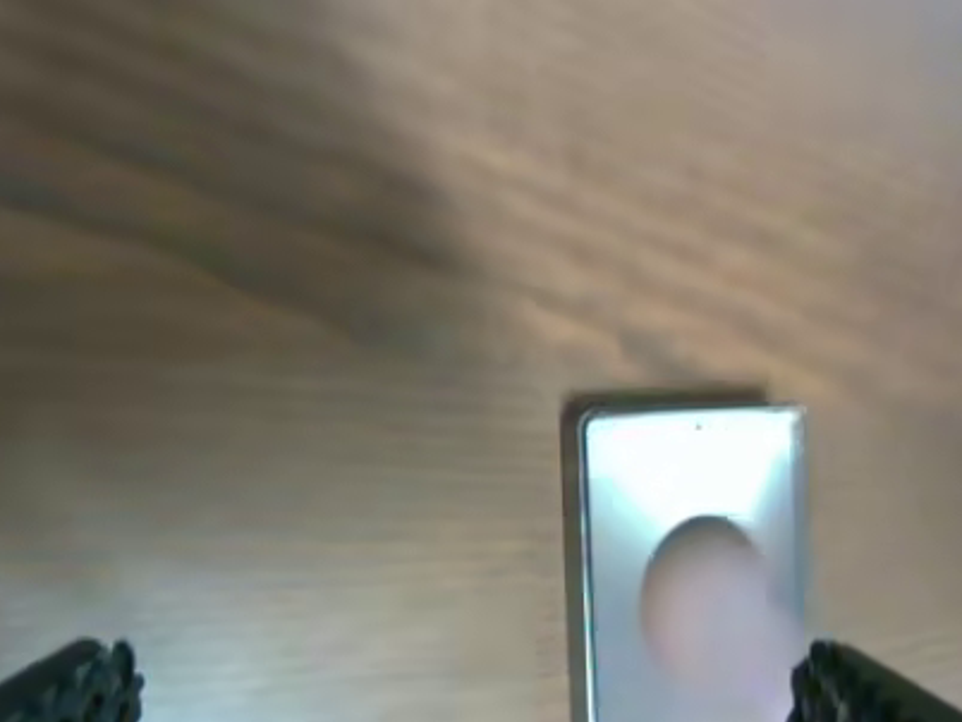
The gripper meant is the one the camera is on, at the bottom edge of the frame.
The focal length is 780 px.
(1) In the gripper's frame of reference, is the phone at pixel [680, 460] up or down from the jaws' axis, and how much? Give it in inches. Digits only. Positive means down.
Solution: 1.4
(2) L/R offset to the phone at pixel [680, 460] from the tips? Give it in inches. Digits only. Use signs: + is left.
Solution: -2.4
